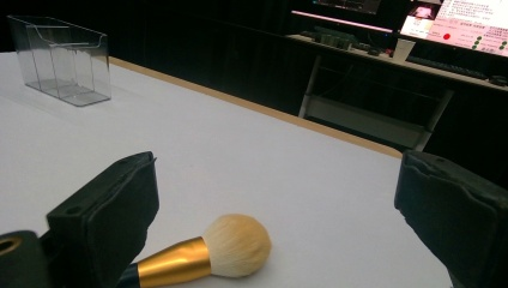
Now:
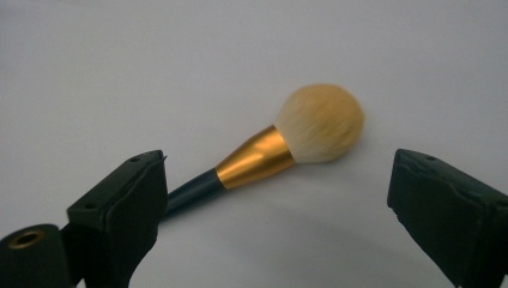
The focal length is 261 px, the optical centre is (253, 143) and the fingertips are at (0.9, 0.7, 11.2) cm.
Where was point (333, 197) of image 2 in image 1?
out of view
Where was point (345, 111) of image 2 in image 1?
[258, 234]
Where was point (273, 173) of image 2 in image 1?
[189, 279]
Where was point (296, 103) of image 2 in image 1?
[222, 222]
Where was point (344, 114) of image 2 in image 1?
[257, 236]
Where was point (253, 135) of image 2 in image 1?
[181, 241]
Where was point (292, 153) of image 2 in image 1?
[211, 260]
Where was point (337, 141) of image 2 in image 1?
[249, 255]
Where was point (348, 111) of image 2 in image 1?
[260, 235]
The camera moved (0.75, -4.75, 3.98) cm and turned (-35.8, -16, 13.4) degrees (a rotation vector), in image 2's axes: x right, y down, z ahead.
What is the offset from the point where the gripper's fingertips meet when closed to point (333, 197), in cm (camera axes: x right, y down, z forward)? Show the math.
Match in image 1: out of view, so can't triangulate
Depth: about 16.4 cm
Right of the camera = (x - centre x) * depth / focal length = (333 - 253) * 16.4 / 261 = 5.0 cm
Down from the camera = (y - centre y) * depth / focal length = (197 - 143) * 16.4 / 261 = 3.4 cm
Offset = (right, down, depth) - fingertips = (5.0, 3.4, 16.4) - (0.9, 0.7, 11.2) = (4.1, 2.7, 5.2) cm
Between the fingers? no
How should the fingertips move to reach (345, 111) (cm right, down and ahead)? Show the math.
Match in image 1: (258, 234)
Lens distortion: small
Without the rotation = (258, 234) rotated by (35.8, 16, -13.4) degrees = (337, 53)
Disparity in y = 53 - 111 = -58 px
Pixels from centre = 53 - 143 = -90 px
Depth = (focal length * move down - pixels from centre * move ahead) / disparity = (261 * (-4.75) - (-90) * 3.98) / (-58) = (-1239.75 - (-358.2)) / (-58) = -881.55 / (-58) = 15.2 cm
Right of the camera = (x - centre x) * depth / focal length = (345 - 253) * 15.2 / 261 = 5.4 cm
Down from the camera = (y - centre y) * depth / focal length = (111 - 143) * 15.2 / 261 = -1.9 cm
Offset = (right, down, depth) - fingertips = (5.4, -1.9, 15.2) - (0.9, 0.7, 11.2) = (4.5, -2.6, 4.0) cm
Between the fingers? no
